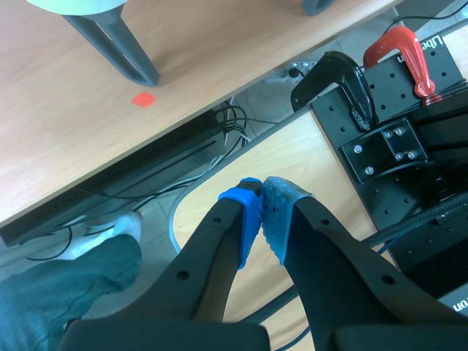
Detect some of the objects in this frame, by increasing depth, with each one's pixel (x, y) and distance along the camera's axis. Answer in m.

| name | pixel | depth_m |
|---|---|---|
| gray stand | [107, 31] | 0.225 |
| red clamp | [402, 39] | 0.354 |
| black clamp | [338, 68] | 0.355 |
| red square sticker | [142, 99] | 0.380 |

